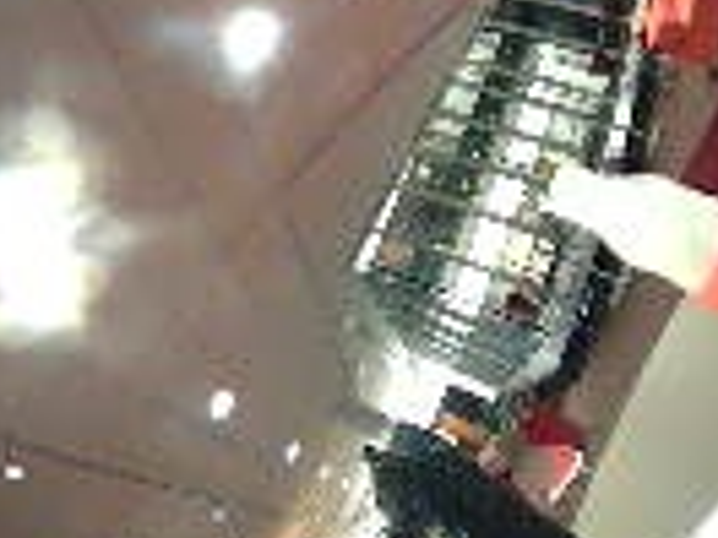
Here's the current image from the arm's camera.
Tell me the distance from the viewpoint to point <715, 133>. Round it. ~67cm
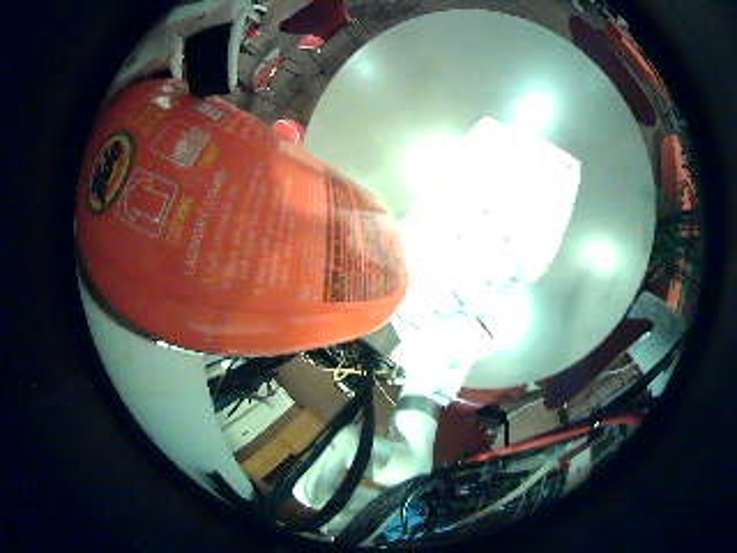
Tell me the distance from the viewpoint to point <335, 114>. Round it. ~35cm
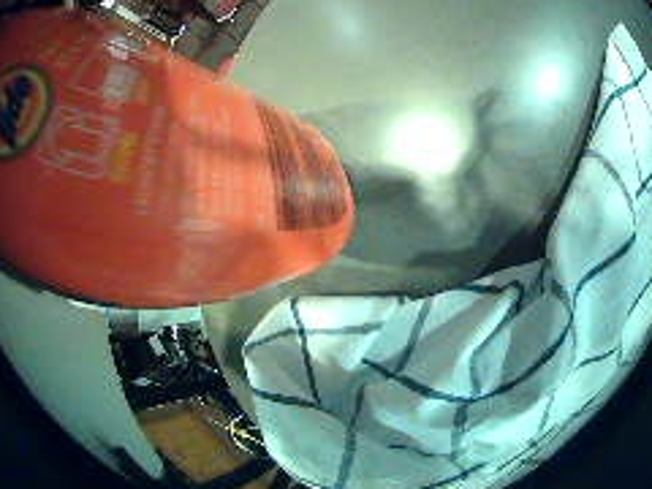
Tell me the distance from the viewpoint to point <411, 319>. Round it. ~10cm
